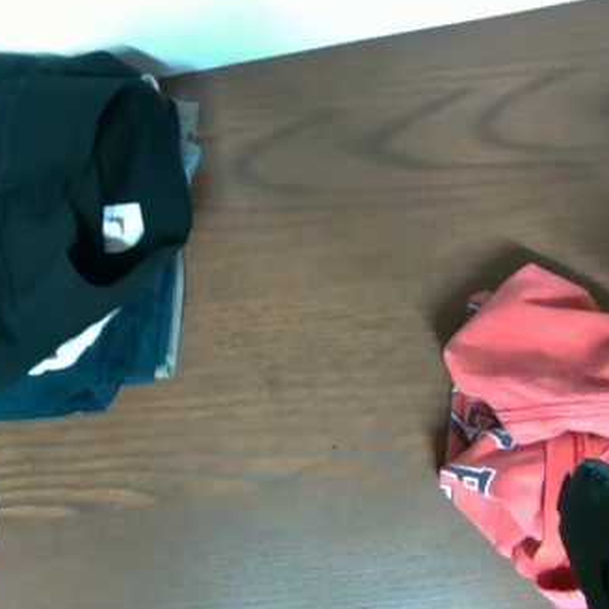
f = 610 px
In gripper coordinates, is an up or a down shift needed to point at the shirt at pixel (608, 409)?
Down.

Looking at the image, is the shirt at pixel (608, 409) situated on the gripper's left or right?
Right.

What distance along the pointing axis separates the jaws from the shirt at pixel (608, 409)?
19.6 centimetres.

